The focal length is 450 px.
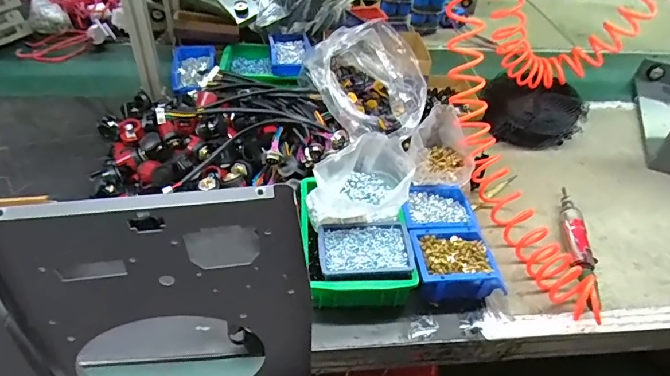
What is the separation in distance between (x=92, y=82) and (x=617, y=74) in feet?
4.889

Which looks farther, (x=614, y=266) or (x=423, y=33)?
(x=423, y=33)

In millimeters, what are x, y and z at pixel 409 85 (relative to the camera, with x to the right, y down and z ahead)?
(164, -225, 981)

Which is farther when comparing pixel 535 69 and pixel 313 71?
pixel 535 69

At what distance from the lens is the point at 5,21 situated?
3.913ft

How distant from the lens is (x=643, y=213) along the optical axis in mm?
908

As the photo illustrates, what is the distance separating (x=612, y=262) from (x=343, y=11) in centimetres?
90.6

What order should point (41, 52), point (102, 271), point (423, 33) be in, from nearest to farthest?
1. point (102, 271)
2. point (41, 52)
3. point (423, 33)

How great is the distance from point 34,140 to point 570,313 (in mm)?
1102

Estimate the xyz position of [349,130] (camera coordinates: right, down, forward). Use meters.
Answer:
(0.030, -0.119, 0.926)

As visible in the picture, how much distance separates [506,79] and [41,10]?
4.131 ft

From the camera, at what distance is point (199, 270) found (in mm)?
401

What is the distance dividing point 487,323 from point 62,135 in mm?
946

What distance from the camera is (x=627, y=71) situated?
133.3 centimetres

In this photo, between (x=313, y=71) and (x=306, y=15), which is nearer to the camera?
(x=313, y=71)

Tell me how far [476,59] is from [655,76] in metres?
0.785

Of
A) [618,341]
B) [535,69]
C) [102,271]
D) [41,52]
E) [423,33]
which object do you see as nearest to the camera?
[102,271]

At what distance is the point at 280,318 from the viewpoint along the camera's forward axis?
1.576 feet

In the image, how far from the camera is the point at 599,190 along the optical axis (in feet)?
3.114

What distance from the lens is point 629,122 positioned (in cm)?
116.3

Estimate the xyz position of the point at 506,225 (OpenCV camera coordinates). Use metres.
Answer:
(0.324, 0.071, 0.845)

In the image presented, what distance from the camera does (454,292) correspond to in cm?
71.9

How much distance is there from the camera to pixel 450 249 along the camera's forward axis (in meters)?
0.739
